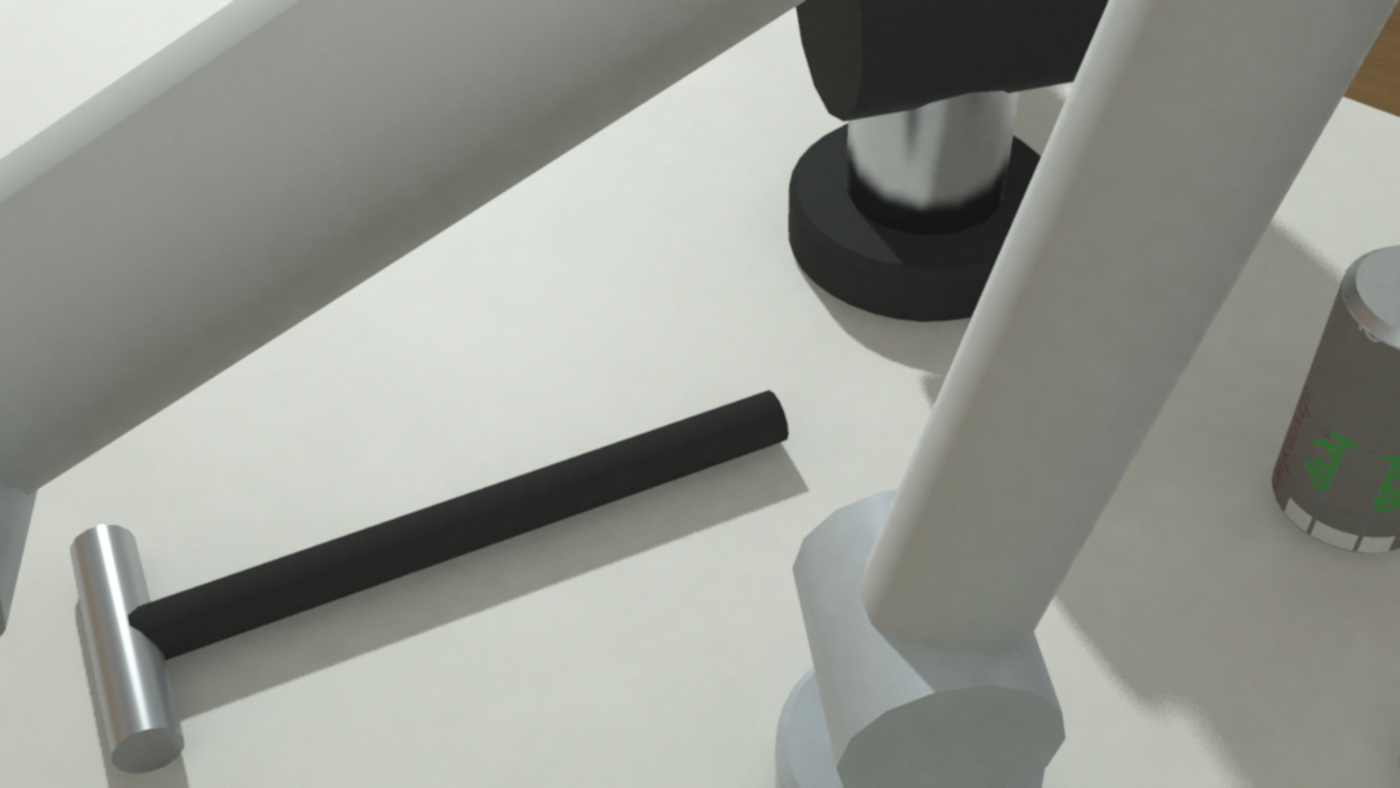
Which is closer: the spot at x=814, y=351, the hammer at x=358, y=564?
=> The hammer at x=358, y=564
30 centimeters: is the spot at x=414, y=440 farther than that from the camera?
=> Yes
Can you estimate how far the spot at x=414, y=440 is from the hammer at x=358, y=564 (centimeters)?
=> 9.3 centimeters
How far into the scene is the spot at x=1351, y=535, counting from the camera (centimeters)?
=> 63.9 centimeters
